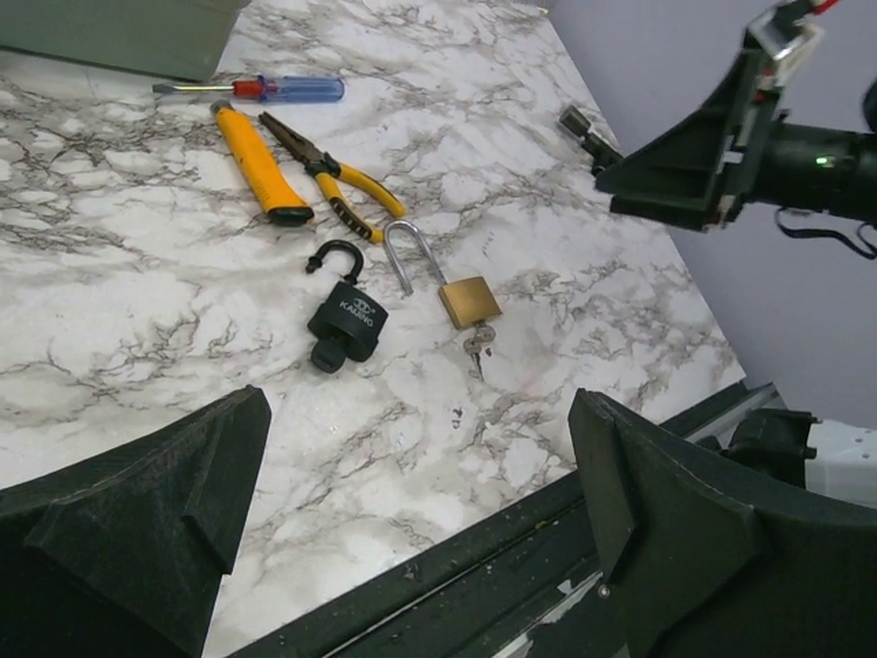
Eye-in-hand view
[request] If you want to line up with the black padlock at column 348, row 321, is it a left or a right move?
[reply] left
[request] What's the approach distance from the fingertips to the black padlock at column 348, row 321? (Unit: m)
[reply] 0.206 m
